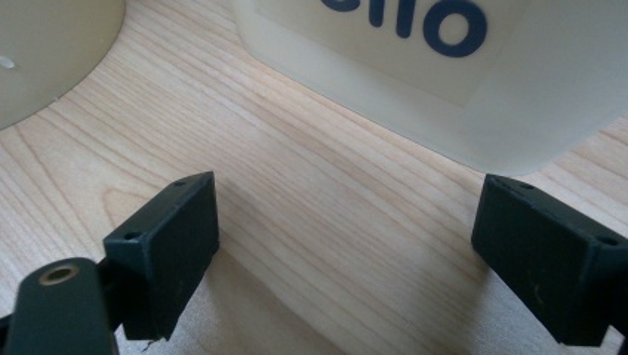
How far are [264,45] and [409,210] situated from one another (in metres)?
0.082

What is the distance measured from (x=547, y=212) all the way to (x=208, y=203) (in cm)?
7.8

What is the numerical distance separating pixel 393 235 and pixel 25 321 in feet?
0.282

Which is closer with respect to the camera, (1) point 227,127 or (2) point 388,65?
(2) point 388,65

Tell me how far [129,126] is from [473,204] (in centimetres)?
12.6

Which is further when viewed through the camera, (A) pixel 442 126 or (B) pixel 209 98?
(B) pixel 209 98

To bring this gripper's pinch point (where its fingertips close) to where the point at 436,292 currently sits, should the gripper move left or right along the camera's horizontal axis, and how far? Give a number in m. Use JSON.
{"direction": "right", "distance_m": 0.027}

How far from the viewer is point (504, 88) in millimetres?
80

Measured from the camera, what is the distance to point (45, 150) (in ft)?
0.382

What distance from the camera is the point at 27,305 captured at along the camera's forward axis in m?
0.051

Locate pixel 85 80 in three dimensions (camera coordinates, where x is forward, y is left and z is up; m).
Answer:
(0.132, 0.094, 0.040)

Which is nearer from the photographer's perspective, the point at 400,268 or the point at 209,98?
the point at 400,268

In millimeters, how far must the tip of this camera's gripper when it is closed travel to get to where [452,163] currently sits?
41

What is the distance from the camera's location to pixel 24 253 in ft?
0.325

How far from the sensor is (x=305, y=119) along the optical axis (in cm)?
12.2

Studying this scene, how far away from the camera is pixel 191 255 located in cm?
7.5

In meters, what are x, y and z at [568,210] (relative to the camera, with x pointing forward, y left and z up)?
(0.068, -0.054, -0.007)

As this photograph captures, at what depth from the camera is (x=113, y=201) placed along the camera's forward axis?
4.20 inches

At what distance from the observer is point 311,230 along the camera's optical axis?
0.102m

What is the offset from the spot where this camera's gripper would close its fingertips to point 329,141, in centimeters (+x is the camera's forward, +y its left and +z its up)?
(0.5, 0.3, 2.0)

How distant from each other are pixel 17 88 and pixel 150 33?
0.181ft

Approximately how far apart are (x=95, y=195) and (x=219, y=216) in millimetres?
44

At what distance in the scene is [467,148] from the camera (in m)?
0.104

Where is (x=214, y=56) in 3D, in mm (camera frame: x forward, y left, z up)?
(137, 43, 52)

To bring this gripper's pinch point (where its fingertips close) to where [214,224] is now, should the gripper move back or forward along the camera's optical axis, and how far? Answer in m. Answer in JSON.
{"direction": "back", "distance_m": 0.021}
